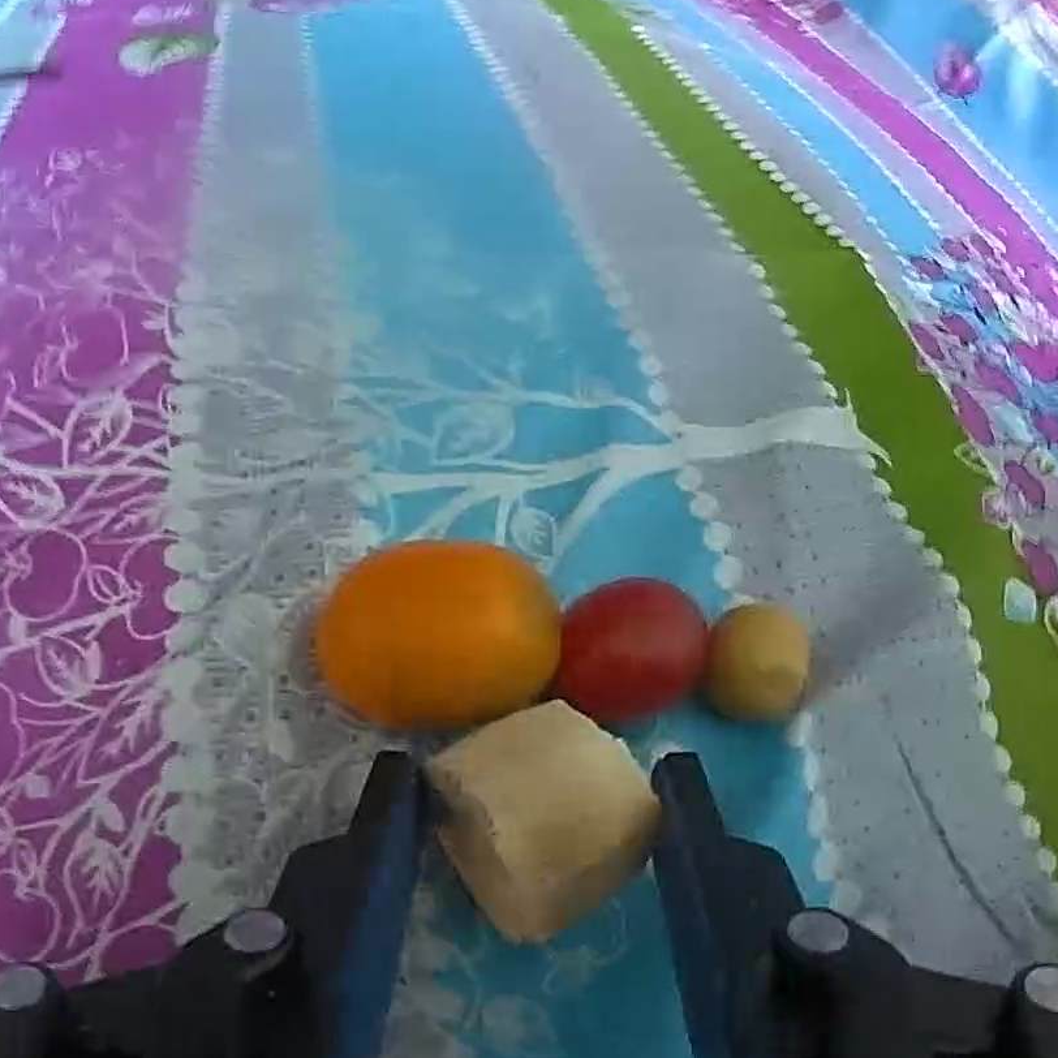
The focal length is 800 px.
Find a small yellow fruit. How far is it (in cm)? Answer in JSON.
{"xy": [755, 659], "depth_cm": 14.1}
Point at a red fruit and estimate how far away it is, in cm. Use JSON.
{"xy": [632, 649], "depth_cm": 13.3}
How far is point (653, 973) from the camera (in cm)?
11.9
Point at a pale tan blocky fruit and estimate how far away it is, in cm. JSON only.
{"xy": [543, 835], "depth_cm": 10.2}
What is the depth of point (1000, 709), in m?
0.16
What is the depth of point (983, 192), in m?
0.37
